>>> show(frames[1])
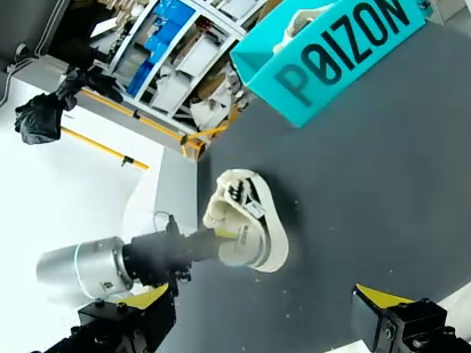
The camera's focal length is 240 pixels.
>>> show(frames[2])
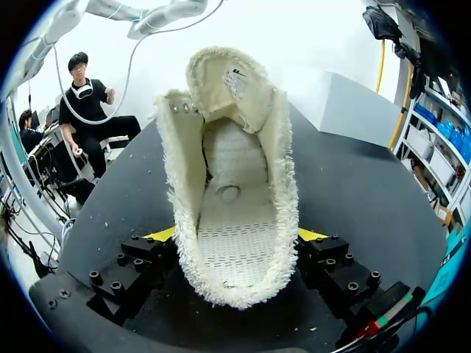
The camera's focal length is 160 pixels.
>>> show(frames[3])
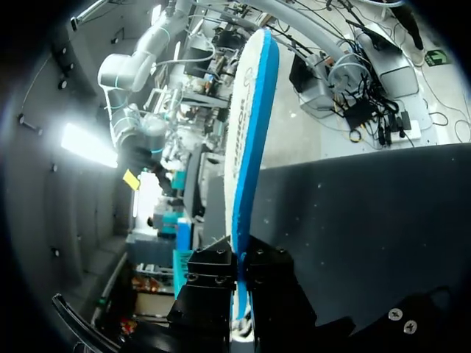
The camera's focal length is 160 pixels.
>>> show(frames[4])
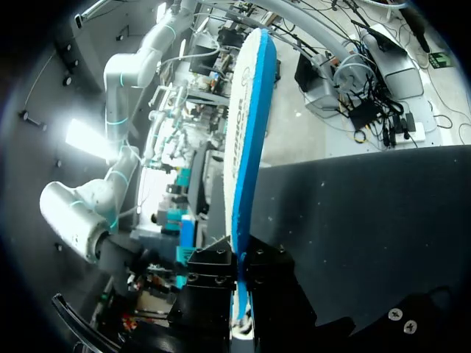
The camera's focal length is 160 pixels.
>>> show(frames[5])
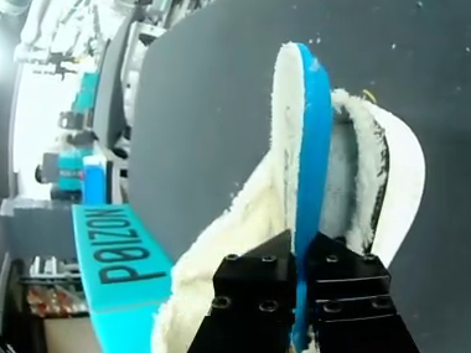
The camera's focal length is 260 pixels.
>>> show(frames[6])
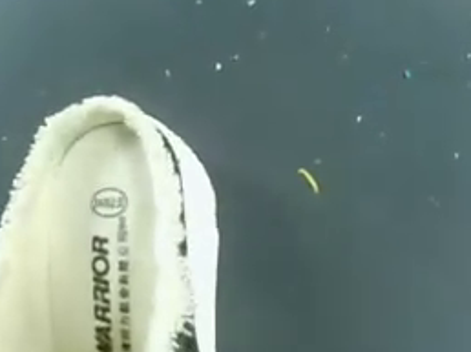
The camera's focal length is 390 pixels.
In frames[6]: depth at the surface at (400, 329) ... 0.15 meters.
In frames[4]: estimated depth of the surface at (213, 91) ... 2.02 meters.
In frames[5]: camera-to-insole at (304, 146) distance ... 0.09 meters.
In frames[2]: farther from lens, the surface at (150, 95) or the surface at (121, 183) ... The surface at (150, 95).
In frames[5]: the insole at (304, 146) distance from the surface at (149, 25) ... 1.33 meters.
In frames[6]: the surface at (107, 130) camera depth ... 0.14 meters.
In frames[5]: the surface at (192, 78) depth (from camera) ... 0.35 meters.
